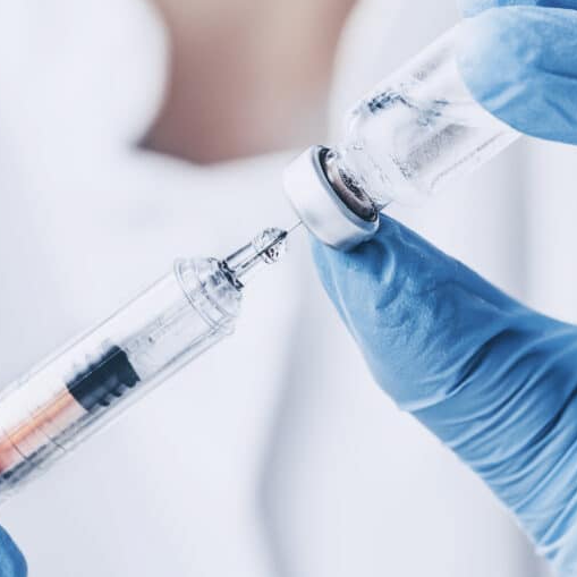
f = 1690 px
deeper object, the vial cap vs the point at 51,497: The point at 51,497
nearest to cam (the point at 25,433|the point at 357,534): The point at 25,433
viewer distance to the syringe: 29.1 centimetres
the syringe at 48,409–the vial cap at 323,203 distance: 6.2 centimetres
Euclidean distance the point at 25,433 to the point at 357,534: 11.0 centimetres
